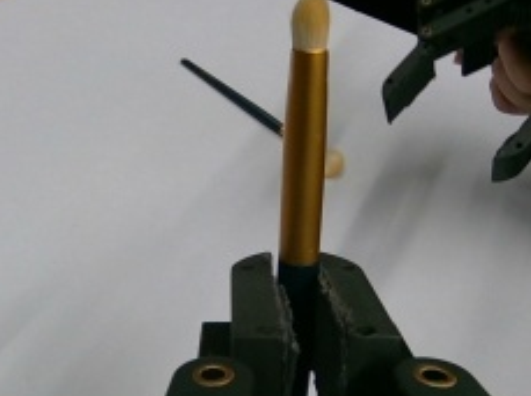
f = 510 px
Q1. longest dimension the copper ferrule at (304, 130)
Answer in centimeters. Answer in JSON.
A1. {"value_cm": 3.6}

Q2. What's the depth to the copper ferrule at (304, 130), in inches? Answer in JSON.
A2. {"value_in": 3.4}

